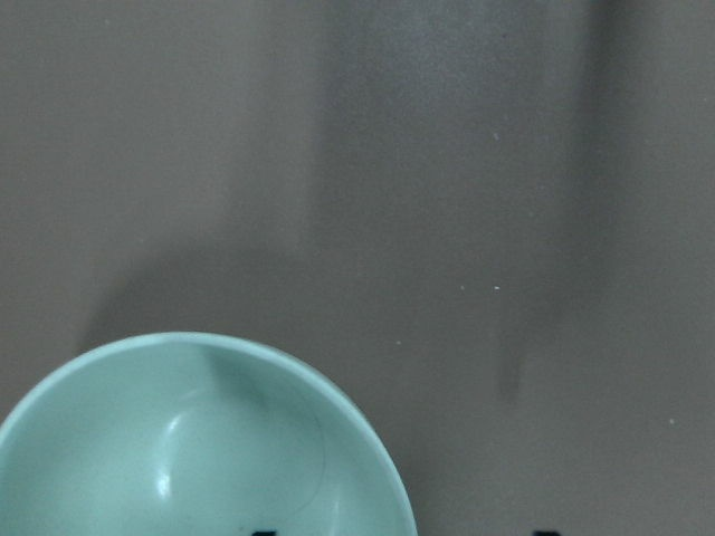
Calculate the distance from the spot at 523,226 to the spot at 606,61. Give it in inches.
Answer:
Around 2.7 in
camera to the spot at 659,313 distance pls
Give it in inches.
Answer:
Around 7.7 in
camera to the spot at 464,392 distance pls
Give it in inches.
Answer:
Around 7.9 in
From this vantage point, how far off is the spot at 570,388? Give it in inches.
Answer:
Around 7.8 in
Give the depth of the spot at 606,61 relative to the camera. Give it in inches.
Answer:
Around 7.7 in
Check: the spot at 313,165 nearer than 17 in to camera? Write 1 for yes and 0 for no.
Answer:
1
How far from the camera would you say the spot at 523,226 is? Give it in inches.
Answer:
Around 7.8 in
Measure how far the spot at 313,165 and the spot at 508,84 are from each other. Give it in inches.
Answer:
Around 3.2 in
